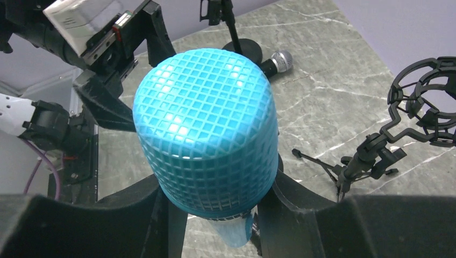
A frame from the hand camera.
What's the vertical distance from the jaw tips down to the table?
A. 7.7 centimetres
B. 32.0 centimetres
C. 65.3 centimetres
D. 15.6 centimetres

B. 32.0 centimetres

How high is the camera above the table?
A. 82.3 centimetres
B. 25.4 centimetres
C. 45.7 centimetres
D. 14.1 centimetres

C. 45.7 centimetres

